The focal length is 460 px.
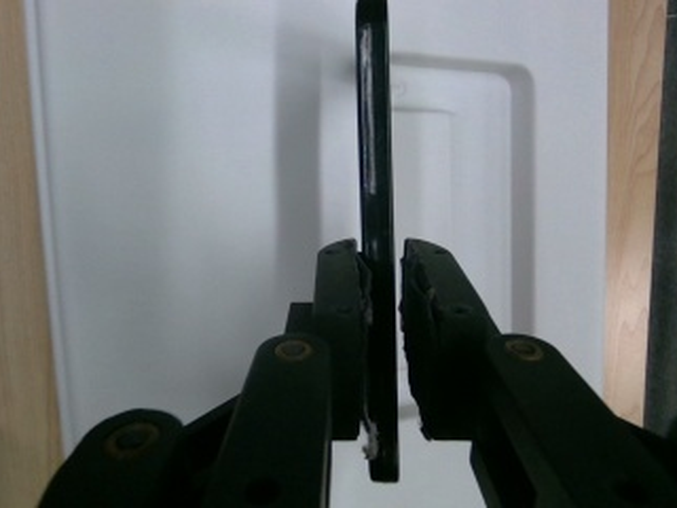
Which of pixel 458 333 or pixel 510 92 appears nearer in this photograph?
pixel 458 333

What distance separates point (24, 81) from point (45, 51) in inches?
0.80

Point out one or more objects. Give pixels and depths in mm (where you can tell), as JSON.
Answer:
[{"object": "thin black handle", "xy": [373, 159]}, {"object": "white lid", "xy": [193, 191], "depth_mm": 242}]

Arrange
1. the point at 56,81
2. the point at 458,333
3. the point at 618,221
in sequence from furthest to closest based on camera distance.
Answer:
the point at 618,221 > the point at 56,81 > the point at 458,333

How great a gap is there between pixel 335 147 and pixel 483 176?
0.358ft

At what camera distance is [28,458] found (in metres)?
0.241

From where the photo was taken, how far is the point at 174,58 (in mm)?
234

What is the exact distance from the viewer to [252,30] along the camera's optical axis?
239mm

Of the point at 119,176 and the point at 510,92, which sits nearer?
the point at 119,176

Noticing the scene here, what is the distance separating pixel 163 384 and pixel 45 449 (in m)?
0.071

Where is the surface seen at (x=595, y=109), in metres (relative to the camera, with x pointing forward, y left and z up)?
(0.332, -0.188, 0.106)

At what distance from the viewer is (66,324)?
0.237 meters

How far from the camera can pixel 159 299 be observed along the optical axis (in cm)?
24.3

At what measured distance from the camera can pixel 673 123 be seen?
1138 mm

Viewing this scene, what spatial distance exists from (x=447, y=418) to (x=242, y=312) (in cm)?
18.6

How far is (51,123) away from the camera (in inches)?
8.83

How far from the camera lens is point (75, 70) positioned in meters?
0.224

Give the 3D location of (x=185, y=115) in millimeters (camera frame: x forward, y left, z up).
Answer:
(237, 79, 71)
